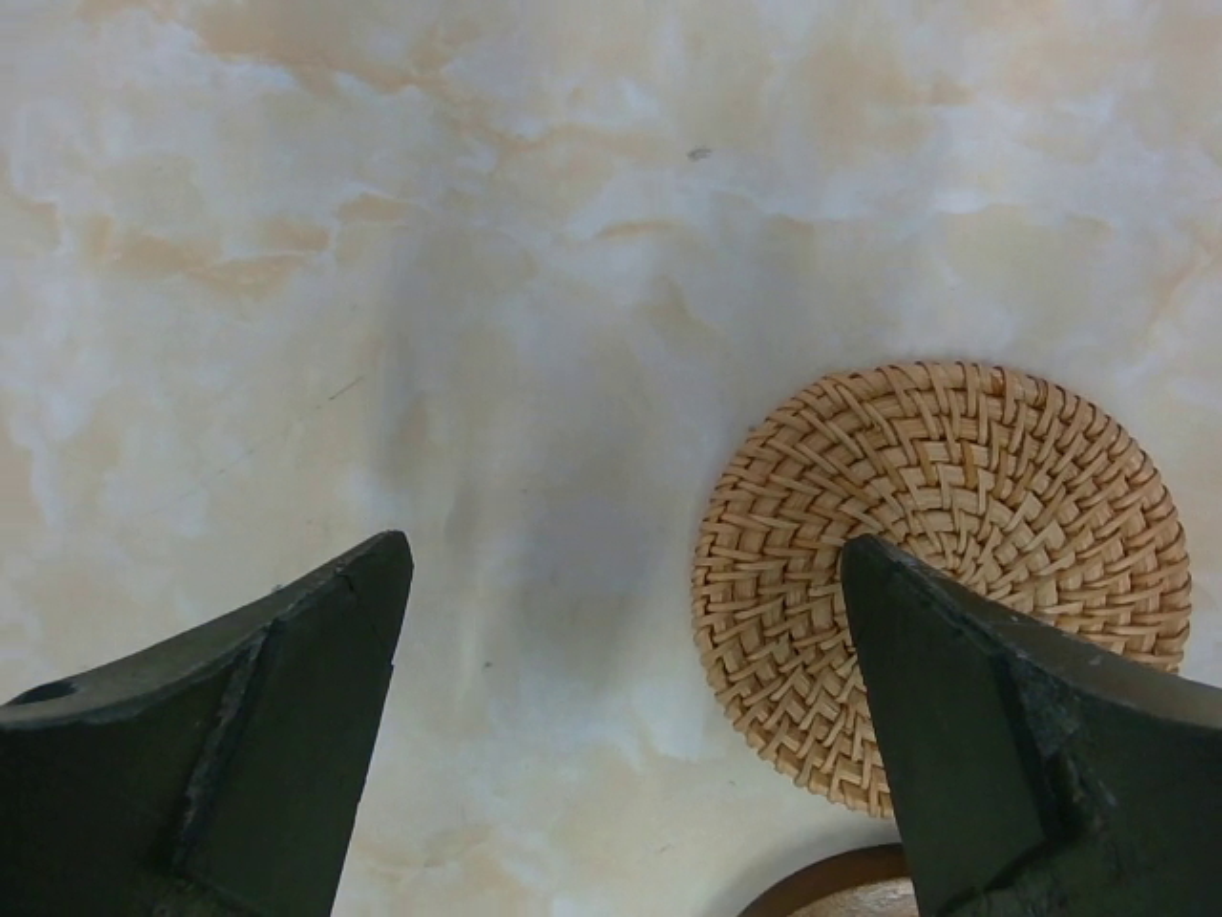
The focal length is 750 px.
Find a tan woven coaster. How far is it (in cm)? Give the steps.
Position in the image: (986, 469)
Endpoints: (707, 672), (1140, 451)
Size in the image = √((1140 − 707)² + (672 − 451)²) = 486 px
True size ≈ 9.7 cm
Distance = focal length × true size ÷ size in the image = 750 × 9.7 ÷ 486 = 15.0 cm
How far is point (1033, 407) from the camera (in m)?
0.145
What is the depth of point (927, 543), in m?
0.147
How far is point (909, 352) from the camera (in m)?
0.150
